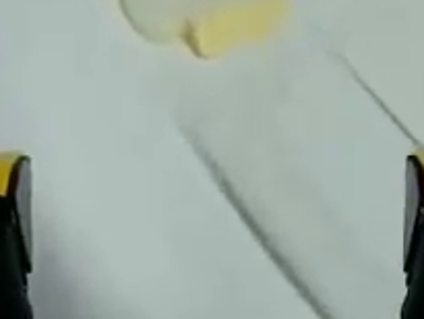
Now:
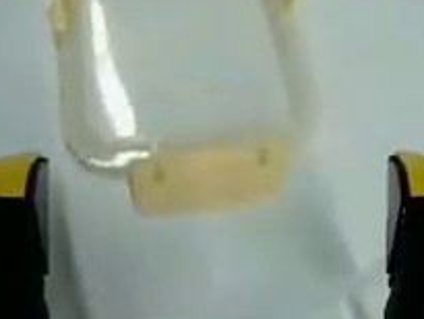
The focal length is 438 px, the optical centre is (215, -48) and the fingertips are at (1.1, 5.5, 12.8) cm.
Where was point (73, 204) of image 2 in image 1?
[152, 62]
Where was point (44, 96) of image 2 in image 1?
[108, 9]
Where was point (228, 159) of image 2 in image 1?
[242, 13]
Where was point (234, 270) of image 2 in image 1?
[271, 72]
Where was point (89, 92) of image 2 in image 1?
out of view
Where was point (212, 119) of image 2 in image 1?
out of view
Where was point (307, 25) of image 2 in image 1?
out of view
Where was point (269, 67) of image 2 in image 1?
out of view
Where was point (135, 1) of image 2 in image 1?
out of view
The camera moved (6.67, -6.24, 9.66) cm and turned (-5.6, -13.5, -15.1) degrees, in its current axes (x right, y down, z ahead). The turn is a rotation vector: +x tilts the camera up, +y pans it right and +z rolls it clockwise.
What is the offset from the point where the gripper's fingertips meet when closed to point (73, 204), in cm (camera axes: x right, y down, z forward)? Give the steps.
Match in image 1: (152, 62)
Lens distortion: too large to triangulate
Depth ≈ 14.3 cm
Right of the camera ≈ -5.5 cm
Down from the camera ≈ 9.7 cm
From the fingertips = (right, down, depth) - fingertips = (-5.5, 9.7, 14.3) - (1.1, 5.5, 12.8) = (-6.6, 4.2, 1.5) cm
Between the fingers? no
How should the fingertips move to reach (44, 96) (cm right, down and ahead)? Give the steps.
Match in image 1: (108, 9)
Lens distortion: too large to triangulate
Depth ≈ 16.8 cm
Right of the camera ≈ -7.2 cm
Down from the camera ≈ 6.1 cm
From the fingertips = (right, down, depth) - fingertips = (-7.2, 6.1, 16.8) - (1.1, 5.5, 12.8) = (-8.3, 0.6, 4.0) cm
Between the fingers? no
